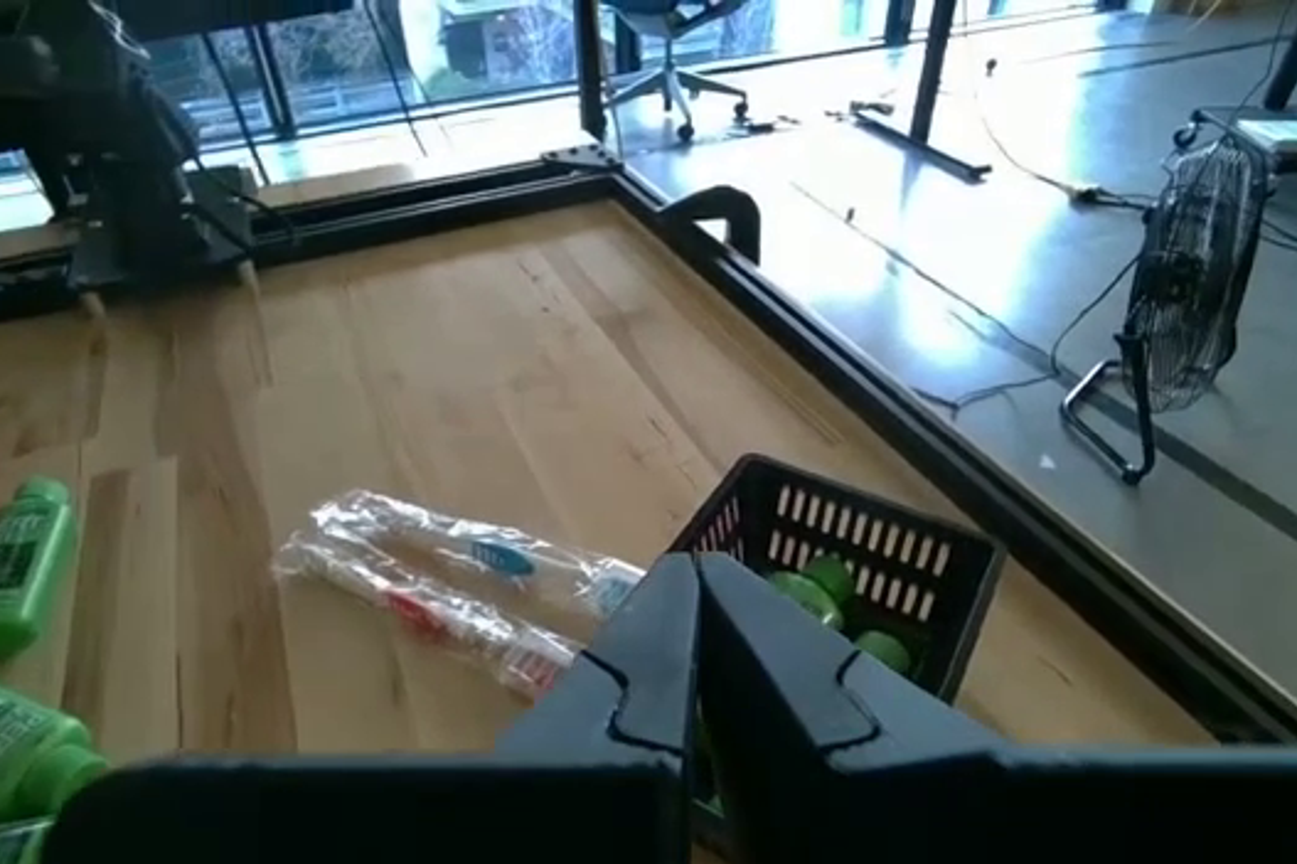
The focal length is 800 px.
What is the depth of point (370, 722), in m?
0.31
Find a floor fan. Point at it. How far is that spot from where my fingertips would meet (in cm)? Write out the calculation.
Where the fingertips would meet: at (707, 577), depth ≈ 10.9 cm
Floor fan: at (1207, 212), depth ≈ 154.3 cm
Ahead = object depth − fingertip depth = 154.3 − 10.9 = 143.4 cm
Right of the fingertips ≈ 111.5 cm
Down from the fingertips ≈ -46.4 cm
Total distance = √(ahead² + right² + down²) = √(143.4² + 111.5² + (-46.4)²) = 187.5 cm
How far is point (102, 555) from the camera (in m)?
0.39
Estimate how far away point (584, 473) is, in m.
0.43
